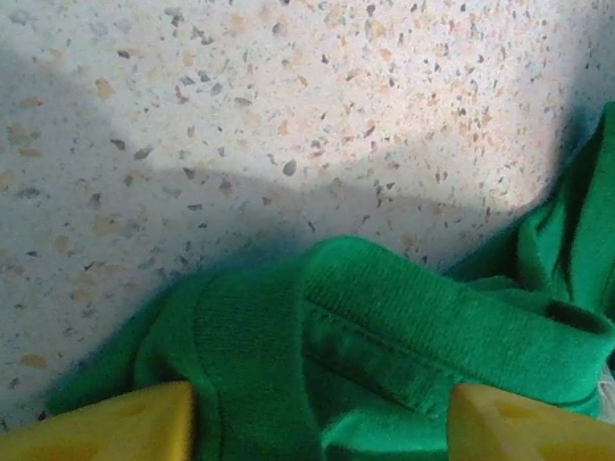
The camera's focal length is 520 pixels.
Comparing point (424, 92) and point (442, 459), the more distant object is point (424, 92).
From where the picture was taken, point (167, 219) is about 0.095 metres away.
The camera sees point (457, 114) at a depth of 0.140 metres.
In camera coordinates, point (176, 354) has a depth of 0.086 metres.
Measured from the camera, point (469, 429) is 0.080 metres away.
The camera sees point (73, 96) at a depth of 0.081 metres.
